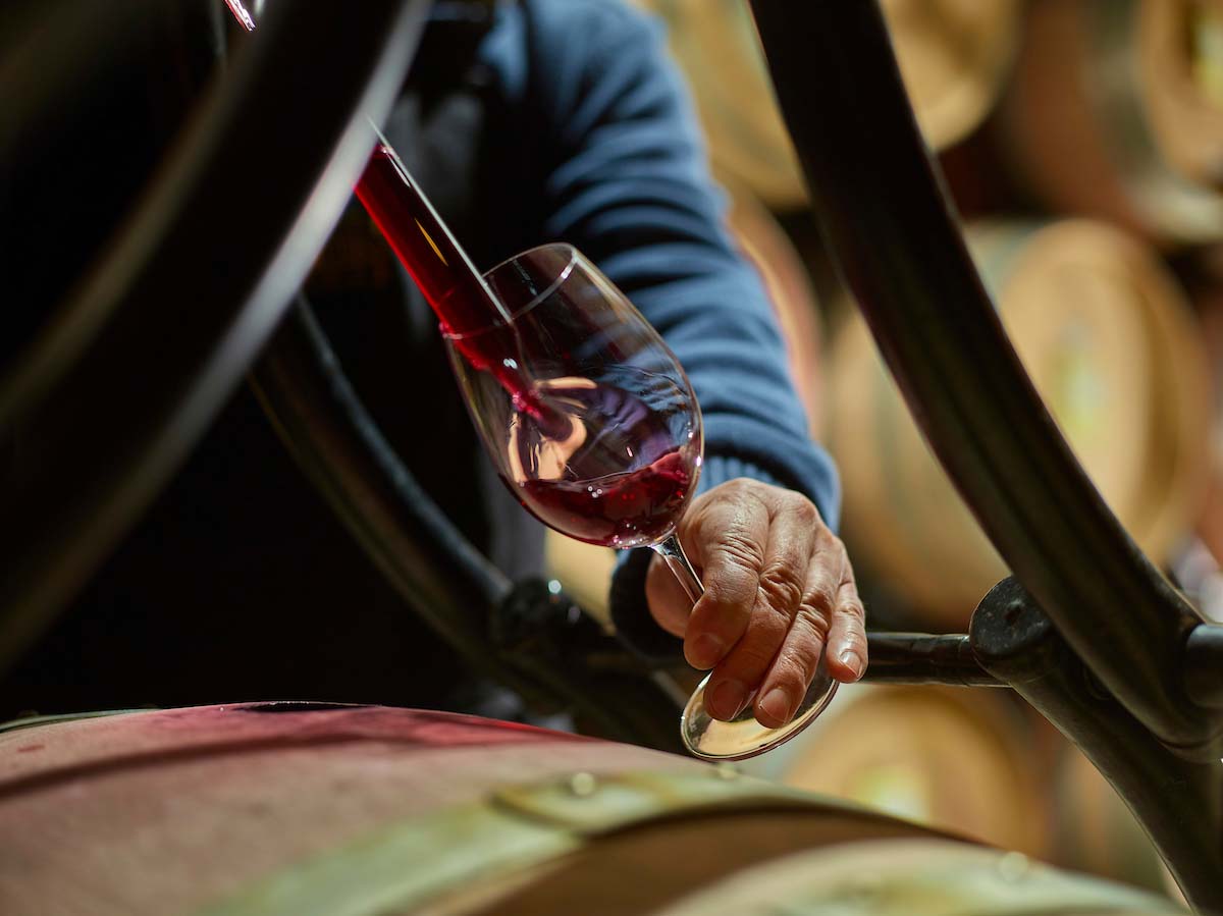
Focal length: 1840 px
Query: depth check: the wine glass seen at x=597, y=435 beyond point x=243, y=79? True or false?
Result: true
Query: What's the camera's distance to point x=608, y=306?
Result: 70.7 cm
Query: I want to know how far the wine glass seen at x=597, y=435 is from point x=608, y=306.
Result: 5.2 cm
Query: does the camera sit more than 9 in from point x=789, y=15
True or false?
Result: true
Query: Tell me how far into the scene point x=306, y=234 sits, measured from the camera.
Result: 48.4 cm
